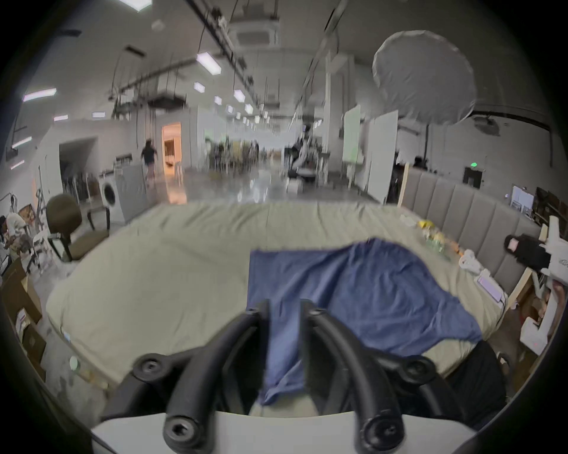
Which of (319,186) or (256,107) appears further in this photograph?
(256,107)

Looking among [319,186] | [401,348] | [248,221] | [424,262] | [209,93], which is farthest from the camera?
[209,93]

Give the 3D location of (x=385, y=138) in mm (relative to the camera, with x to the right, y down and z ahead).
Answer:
(1878, -1672, 2491)

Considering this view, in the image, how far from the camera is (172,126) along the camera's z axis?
5270 millimetres

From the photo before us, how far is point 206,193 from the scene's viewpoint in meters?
3.27

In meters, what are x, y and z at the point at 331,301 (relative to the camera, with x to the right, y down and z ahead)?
(0.119, 0.188, 0.391)

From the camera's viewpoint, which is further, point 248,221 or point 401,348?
point 248,221

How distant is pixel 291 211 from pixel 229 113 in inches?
292.93

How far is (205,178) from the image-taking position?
16.295 ft

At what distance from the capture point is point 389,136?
7.691ft

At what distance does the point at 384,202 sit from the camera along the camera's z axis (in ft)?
8.91

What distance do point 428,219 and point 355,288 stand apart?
0.95 metres

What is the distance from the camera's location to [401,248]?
1.900ft

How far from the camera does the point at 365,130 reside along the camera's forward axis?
3.38 metres

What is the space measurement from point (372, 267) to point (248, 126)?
25.471 feet

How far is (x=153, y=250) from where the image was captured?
542 mm

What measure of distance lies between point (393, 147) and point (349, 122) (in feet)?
6.83

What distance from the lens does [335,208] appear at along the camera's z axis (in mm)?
1067

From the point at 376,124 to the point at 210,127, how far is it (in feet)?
21.14

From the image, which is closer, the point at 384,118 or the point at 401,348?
the point at 401,348

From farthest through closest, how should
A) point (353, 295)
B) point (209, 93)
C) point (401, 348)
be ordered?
point (209, 93) > point (353, 295) > point (401, 348)

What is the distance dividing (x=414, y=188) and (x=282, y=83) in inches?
318.79

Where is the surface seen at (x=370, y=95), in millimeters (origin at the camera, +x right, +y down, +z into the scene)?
(3433, -5262, 4729)
